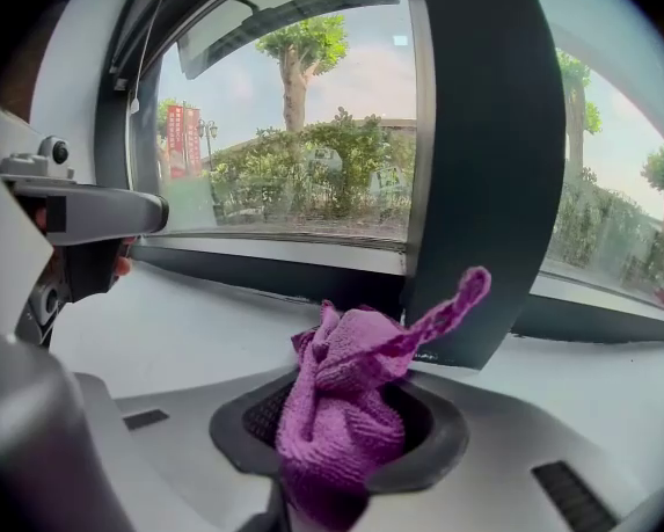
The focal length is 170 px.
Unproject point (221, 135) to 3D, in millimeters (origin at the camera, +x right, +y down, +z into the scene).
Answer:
(-200, -237, 250)

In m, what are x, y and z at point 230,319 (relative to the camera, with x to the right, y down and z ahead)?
(-0.110, 0.056, 0.171)

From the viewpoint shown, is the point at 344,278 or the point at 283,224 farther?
the point at 283,224

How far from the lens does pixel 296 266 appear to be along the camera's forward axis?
176mm

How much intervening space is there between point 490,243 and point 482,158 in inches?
1.68

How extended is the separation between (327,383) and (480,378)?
120mm

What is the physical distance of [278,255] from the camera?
19.3 centimetres

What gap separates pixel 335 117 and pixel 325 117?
1.4cm

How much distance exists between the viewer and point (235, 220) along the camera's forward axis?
0.305 m

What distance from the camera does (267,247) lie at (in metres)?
0.222

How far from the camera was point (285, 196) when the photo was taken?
254mm

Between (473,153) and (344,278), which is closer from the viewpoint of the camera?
(473,153)

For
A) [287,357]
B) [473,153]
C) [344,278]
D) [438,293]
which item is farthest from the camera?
[344,278]

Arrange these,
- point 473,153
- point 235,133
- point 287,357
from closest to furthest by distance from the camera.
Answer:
point 473,153 → point 287,357 → point 235,133

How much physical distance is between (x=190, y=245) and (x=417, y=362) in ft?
1.181

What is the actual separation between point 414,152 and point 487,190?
0.145m

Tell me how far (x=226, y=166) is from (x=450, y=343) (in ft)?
1.303

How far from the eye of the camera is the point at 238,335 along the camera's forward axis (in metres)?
0.151

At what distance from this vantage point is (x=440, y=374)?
102 mm

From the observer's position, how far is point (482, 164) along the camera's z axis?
59 millimetres

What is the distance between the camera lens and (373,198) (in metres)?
0.211

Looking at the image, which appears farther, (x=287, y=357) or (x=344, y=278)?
(x=344, y=278)

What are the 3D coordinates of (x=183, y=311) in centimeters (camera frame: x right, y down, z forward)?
(-18.9, 5.5, 18.3)
